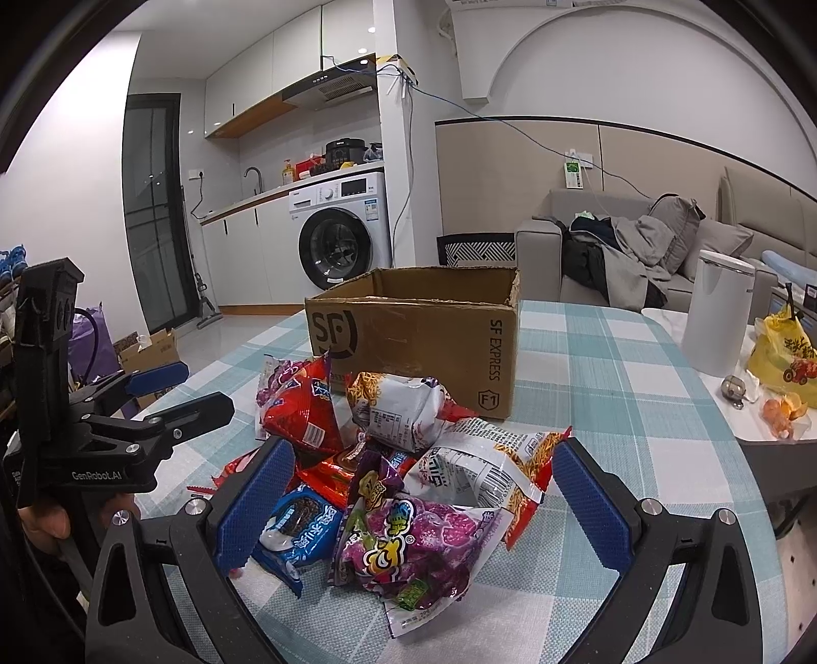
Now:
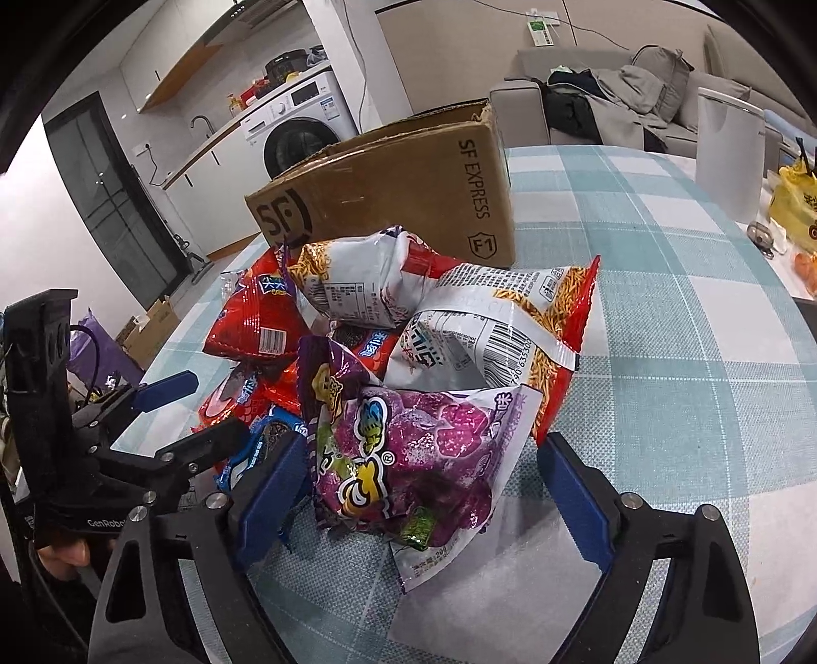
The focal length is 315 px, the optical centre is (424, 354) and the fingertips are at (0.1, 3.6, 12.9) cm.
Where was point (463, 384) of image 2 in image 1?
[459, 502]
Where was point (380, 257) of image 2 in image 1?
[417, 399]
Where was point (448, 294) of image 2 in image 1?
[462, 439]
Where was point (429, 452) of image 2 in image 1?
[437, 540]
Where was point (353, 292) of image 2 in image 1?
[391, 420]
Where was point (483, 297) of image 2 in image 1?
[487, 447]
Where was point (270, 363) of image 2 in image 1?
[308, 452]
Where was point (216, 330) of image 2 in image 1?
[272, 414]
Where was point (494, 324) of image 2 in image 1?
[491, 467]
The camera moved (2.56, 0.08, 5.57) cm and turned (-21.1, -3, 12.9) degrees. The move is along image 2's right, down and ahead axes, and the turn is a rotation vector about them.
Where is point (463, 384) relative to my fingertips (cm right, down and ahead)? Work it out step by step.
Same point in image 1: (459, 502)
Lens distortion: too large to triangulate
Depth ≈ 13.3 cm
Right of the camera = (x - centre x) · depth / focal length = (463 - 424) · 13.3 / 315 = 1.6 cm
Down from the camera = (y - centre y) · depth / focal length = (384 - 354) · 13.3 / 315 = 1.3 cm
Offset = (right, down, depth) - fingertips = (1.6, 1.3, 13.3) - (0.1, 3.6, 12.9) = (1.5, -2.3, 0.4) cm
If I closed now, would that point be between the fingertips? no
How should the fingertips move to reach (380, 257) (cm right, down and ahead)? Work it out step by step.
Same point in image 1: (417, 399)
Lens distortion: small
Without the rotation = (417, 399) rotated by (21.1, 3, -12.9) degrees = (431, 281)
Shift in x = 431 - 380 = 51 px
Pixels from centre = 431 - 424 = 7 px
Depth = (focal length · move right - pixels from centre · move ahead) / shift = (315 · 2.56 - 7 · 5.57) / 51 = (806.4 - 38.99) / 51 = 767.41 / 51 = 15.0 cm
Right of the camera ≈ -2.2 cm
Down from the camera ≈ -4.8 cm
Offset = (right, down, depth) - fingertips = (-2.2, -4.8, 15.0) - (0.1, 3.6, 12.9) = (-2.3, -8.4, 2.1) cm
If I closed now, would that point be between the fingertips? no
